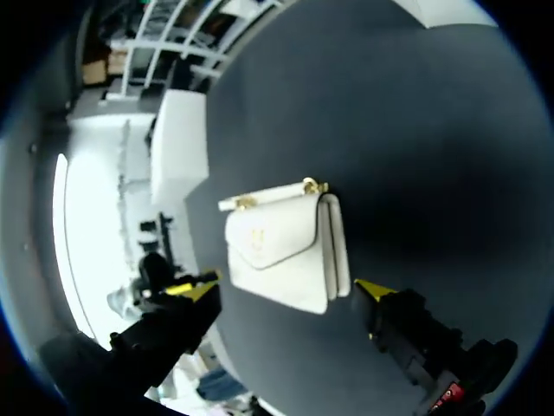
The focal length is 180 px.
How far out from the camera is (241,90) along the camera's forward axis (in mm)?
344

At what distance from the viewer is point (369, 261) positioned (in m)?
0.197

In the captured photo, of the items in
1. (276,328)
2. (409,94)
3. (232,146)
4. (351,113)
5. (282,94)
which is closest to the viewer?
(409,94)

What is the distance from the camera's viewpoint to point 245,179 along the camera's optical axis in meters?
0.355

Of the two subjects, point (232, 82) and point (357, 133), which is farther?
point (232, 82)

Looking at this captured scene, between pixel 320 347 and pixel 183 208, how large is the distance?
75.7 centimetres

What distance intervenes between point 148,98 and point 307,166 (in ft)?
10.272

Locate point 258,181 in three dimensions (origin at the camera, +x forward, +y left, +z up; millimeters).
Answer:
(327, 49, 62)

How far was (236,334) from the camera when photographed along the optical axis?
0.509m

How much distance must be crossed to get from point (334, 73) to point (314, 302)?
296 mm

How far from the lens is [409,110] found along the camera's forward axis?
0.140 meters

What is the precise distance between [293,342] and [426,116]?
1.392 ft

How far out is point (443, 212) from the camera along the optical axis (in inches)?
5.20

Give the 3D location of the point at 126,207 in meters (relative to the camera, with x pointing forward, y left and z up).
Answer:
(1.539, 1.832, 0.097)

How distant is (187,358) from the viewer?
2.091m

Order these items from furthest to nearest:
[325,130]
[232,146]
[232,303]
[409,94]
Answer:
1. [232,303]
2. [232,146]
3. [325,130]
4. [409,94]

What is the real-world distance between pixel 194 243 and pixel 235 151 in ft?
1.494

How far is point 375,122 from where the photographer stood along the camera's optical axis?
0.564 ft

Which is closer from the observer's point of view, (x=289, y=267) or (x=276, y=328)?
(x=289, y=267)

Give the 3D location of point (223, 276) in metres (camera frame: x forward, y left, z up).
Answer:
(0.488, 0.177, -0.172)

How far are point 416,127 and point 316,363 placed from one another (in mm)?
407

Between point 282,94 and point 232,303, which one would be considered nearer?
point 282,94

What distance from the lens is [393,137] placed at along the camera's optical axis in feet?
0.527
